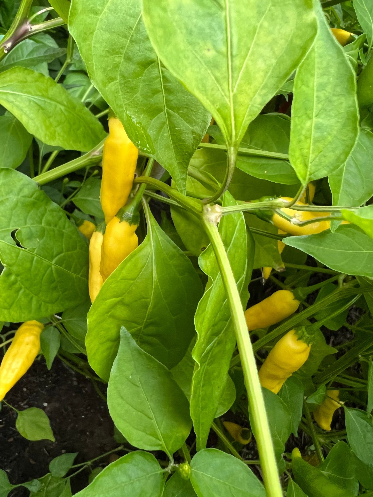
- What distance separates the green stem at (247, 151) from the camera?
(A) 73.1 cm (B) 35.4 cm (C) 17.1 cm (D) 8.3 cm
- (B) 35.4 cm
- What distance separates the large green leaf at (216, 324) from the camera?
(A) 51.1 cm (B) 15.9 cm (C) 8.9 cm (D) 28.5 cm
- (D) 28.5 cm
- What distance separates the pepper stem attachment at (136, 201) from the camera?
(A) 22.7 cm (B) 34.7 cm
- (B) 34.7 cm
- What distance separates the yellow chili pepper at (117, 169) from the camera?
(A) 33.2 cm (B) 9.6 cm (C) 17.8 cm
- (A) 33.2 cm
